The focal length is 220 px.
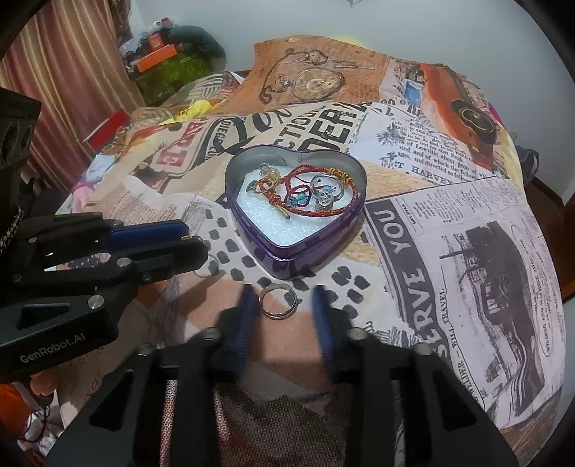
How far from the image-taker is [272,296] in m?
0.128

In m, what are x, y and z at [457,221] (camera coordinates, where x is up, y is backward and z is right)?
(0.014, -0.143, 0.151)

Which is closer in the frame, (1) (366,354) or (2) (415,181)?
(1) (366,354)

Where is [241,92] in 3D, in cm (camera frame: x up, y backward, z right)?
(41.0, -52.2, -10.8)

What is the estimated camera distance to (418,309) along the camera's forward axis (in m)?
0.113

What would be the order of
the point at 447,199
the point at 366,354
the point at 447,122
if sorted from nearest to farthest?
the point at 366,354, the point at 447,199, the point at 447,122

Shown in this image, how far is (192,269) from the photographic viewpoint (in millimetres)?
118

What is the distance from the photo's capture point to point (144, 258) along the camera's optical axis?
0.094 m

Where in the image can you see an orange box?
(156,58)

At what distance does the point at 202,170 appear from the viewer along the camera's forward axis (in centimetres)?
22.1

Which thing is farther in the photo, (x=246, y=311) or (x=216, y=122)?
(x=216, y=122)

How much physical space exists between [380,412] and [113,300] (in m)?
0.097

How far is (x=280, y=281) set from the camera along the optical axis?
0.136 meters

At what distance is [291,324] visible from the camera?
0.116 metres

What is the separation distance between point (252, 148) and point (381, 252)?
0.412 feet

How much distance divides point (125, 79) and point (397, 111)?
191.2cm

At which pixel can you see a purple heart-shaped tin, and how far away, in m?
(252, 234), 0.127 m

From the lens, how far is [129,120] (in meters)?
0.792

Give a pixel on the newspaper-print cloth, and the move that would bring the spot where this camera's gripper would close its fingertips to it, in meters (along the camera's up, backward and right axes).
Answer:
[449, 252], offset (0.026, 0.000, 0.125)

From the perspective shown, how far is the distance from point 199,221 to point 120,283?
96 mm

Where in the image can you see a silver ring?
(279, 301)
